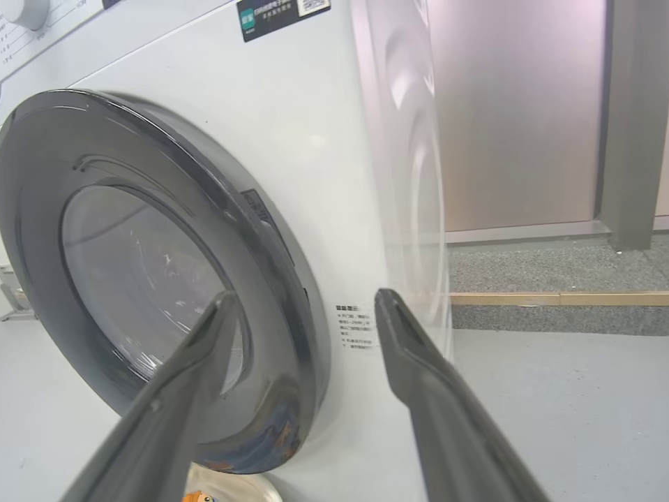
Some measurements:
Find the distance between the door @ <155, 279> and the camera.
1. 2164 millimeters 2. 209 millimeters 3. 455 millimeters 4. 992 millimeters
3
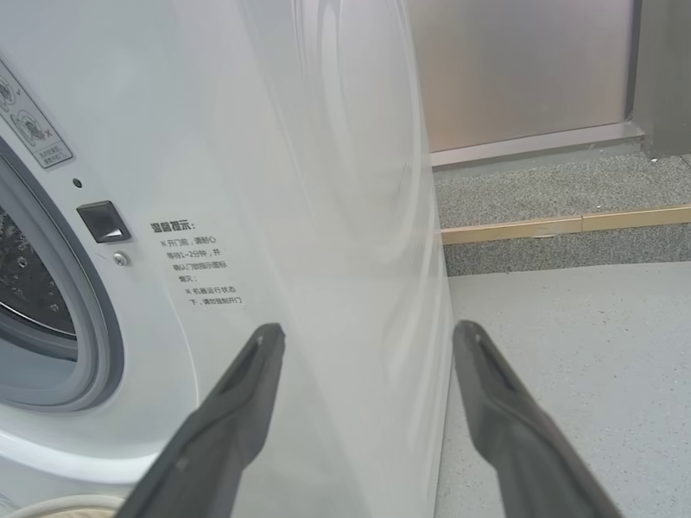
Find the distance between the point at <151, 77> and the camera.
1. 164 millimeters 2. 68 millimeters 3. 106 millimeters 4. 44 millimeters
1
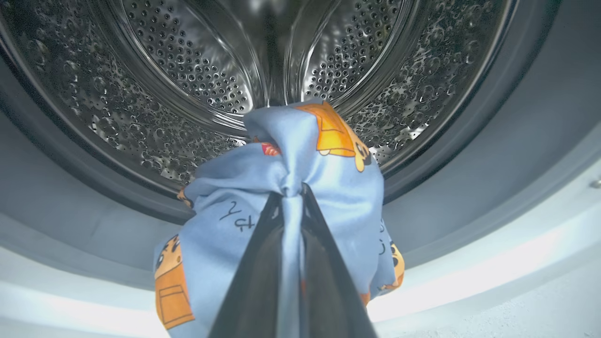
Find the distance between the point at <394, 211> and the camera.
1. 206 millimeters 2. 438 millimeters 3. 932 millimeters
1
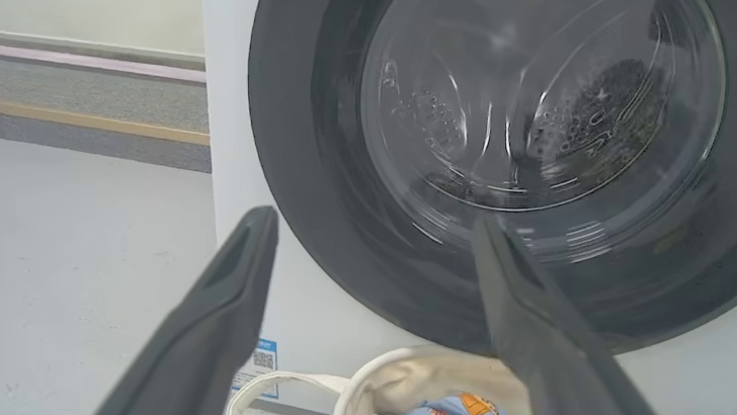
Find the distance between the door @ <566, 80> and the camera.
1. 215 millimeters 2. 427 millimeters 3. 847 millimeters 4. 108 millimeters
2
